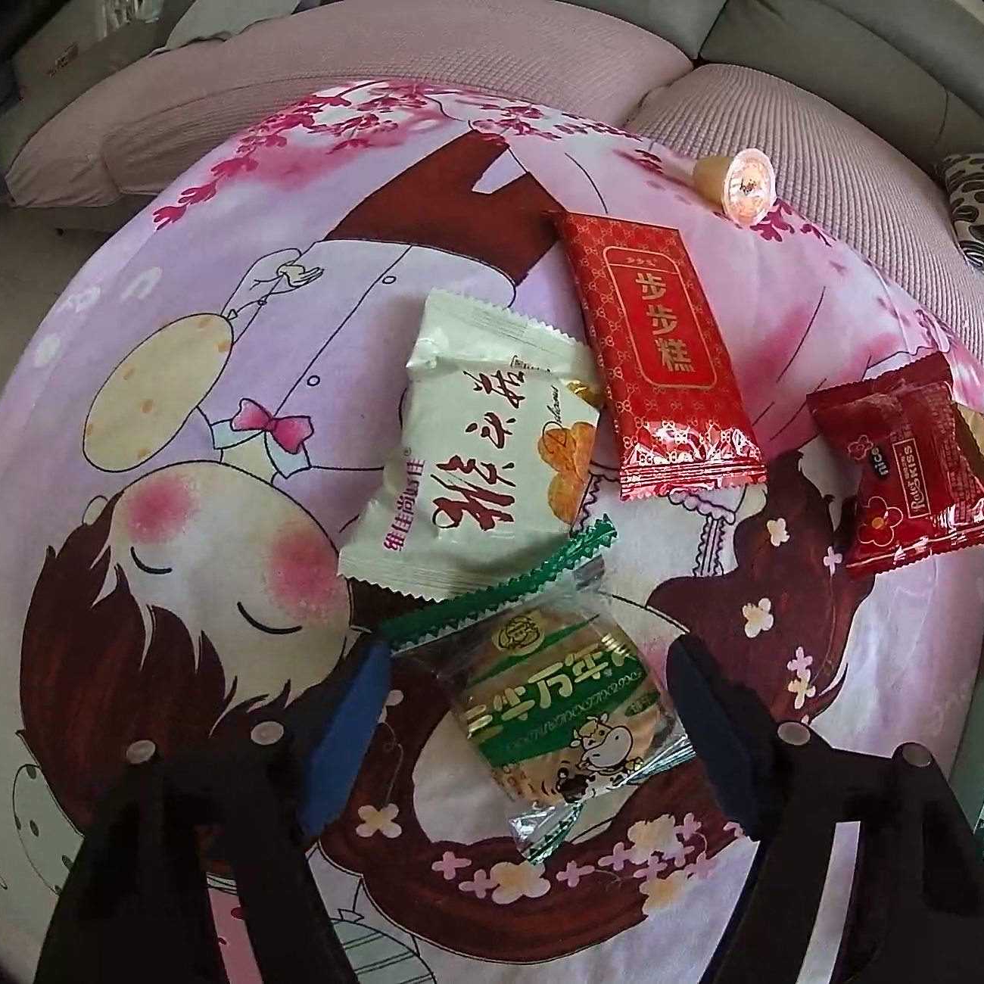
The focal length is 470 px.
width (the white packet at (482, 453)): 5.0 centimeters
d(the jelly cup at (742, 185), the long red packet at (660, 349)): 14.2 centimeters
